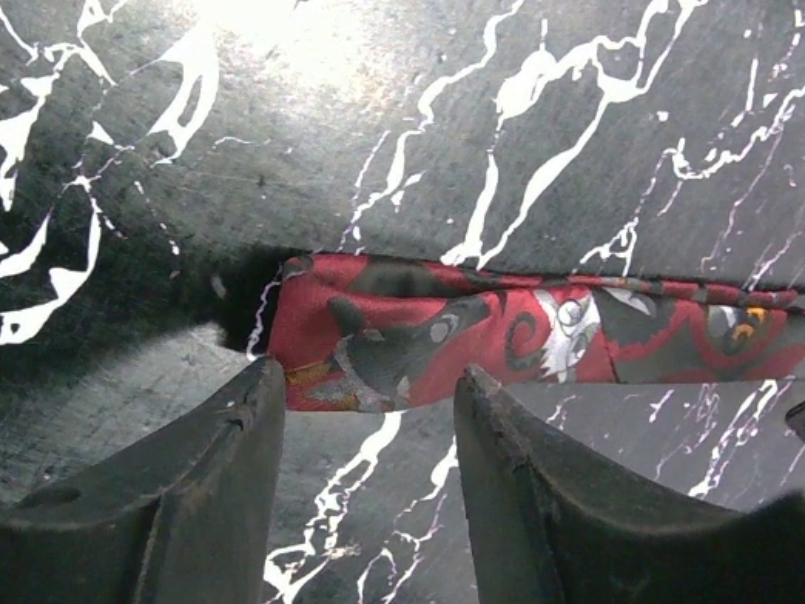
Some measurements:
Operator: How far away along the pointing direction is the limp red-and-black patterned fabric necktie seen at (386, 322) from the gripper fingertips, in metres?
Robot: 0.017 m
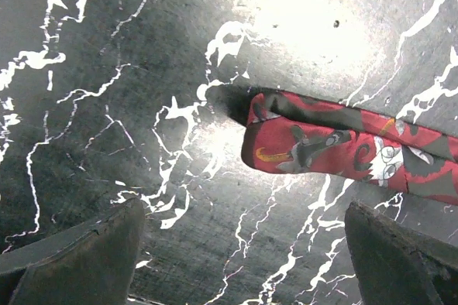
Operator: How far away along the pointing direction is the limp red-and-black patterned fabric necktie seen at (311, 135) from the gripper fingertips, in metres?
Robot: 0.047 m
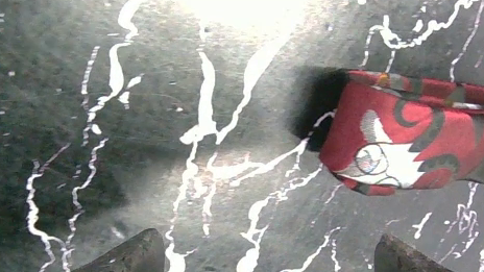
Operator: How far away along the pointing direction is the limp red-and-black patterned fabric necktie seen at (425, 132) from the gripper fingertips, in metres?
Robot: 0.034 m
